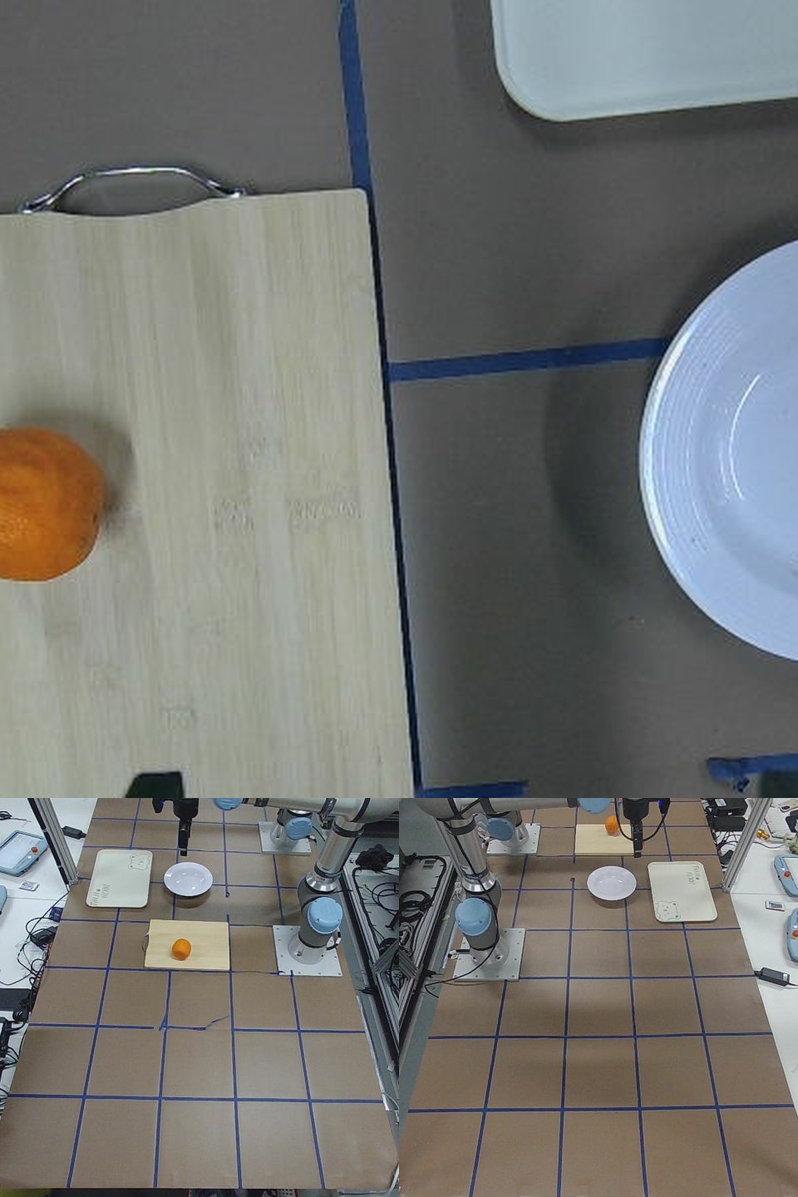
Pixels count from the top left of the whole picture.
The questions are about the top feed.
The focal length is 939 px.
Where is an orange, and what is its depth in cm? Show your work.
Position in the image: (23, 505)
Endpoints: (21, 427), (21, 582)
Size in the image = 582 - 427 = 155 px
Real size ≈ 7.2 cm
Distance = focal length · real size / size in the image = 939 · 7.2 / 155 = 43.6 cm
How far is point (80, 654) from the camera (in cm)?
50.0
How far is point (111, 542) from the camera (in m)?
0.49
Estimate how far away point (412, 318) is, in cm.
49.4
